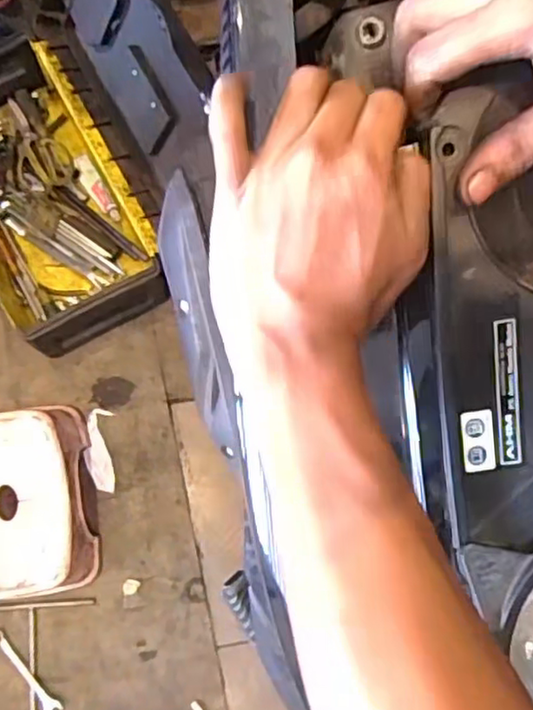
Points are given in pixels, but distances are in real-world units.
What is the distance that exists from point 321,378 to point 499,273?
4.61 inches

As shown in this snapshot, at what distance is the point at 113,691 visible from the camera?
38.65 inches

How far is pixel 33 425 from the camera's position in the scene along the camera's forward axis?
0.905 metres

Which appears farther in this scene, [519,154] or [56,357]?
[56,357]

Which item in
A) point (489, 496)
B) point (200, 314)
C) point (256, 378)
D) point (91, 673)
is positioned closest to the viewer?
point (256, 378)

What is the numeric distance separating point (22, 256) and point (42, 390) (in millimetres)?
241

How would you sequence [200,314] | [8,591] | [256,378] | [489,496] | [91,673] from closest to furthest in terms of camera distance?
[256,378], [489,496], [200,314], [8,591], [91,673]

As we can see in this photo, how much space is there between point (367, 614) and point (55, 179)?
1085mm

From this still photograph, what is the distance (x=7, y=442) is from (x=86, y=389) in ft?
0.628

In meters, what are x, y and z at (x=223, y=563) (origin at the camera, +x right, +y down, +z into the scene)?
(-0.072, 0.348, 1.034)

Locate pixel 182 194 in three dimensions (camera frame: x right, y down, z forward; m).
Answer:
(-0.089, -0.167, 0.673)

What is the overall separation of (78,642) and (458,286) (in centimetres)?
93.2

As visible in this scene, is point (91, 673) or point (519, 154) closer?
point (519, 154)

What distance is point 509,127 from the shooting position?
0.923ft

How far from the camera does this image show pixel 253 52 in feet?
0.973

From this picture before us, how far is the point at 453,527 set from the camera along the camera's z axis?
31.7 centimetres

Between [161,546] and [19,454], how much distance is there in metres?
0.285

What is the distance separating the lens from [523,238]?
31.8cm

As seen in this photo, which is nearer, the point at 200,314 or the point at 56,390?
the point at 200,314

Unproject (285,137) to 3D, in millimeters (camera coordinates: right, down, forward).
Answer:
(7, -90, 270)

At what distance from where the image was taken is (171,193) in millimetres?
673

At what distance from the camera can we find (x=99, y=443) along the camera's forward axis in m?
1.044

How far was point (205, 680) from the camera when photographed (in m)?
0.990
